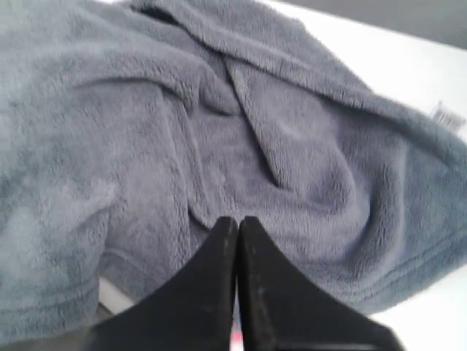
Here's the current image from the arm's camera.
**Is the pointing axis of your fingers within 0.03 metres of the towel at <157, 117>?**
no

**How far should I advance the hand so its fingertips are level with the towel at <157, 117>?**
12.4 centimetres

